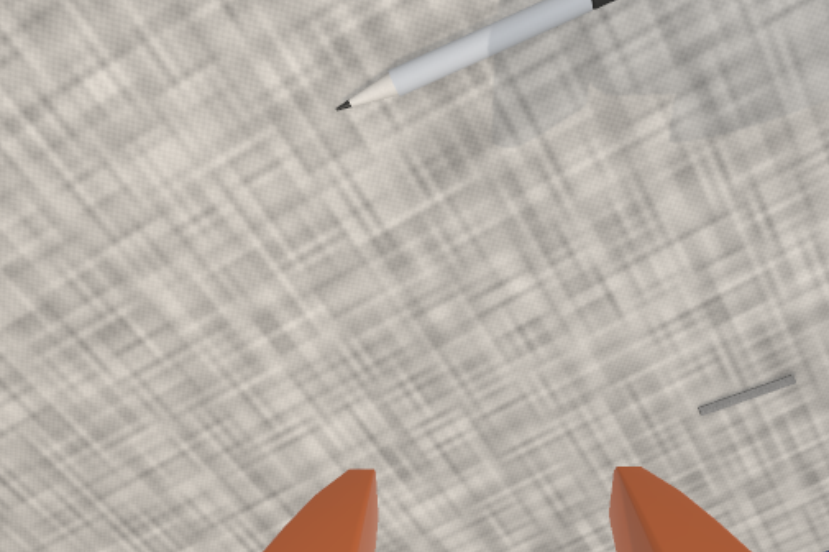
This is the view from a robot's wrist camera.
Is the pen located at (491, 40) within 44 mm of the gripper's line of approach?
no

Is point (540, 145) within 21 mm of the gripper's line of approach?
no

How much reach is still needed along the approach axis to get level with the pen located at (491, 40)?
12.2 cm

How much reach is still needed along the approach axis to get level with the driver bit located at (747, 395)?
12.9 cm

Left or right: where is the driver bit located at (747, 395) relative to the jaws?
right

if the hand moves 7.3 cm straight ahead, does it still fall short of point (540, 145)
yes

